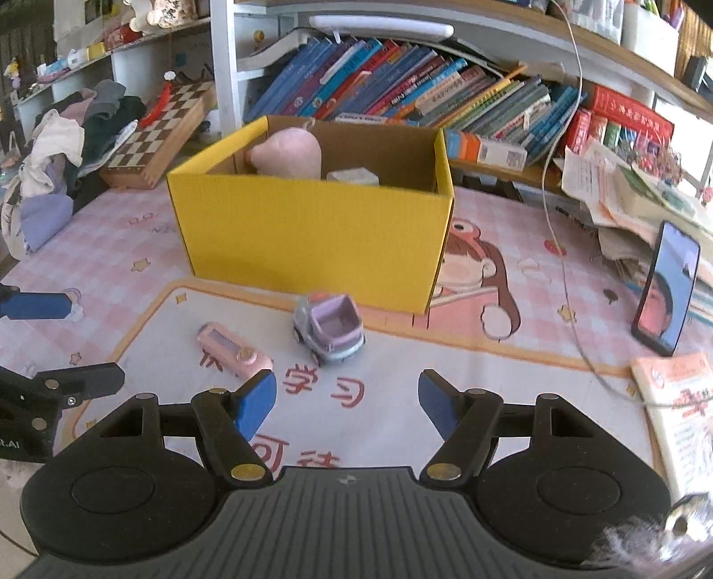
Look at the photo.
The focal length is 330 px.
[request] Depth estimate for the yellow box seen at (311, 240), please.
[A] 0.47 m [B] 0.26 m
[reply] B
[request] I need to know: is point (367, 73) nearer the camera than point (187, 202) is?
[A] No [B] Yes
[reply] A
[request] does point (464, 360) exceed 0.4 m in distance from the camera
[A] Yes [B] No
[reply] B
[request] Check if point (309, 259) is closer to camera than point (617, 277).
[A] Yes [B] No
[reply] A
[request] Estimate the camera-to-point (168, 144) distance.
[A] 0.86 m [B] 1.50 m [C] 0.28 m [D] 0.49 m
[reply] D
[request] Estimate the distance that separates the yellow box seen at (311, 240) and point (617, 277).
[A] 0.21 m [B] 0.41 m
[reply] B
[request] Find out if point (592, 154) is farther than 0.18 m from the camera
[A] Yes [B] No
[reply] A
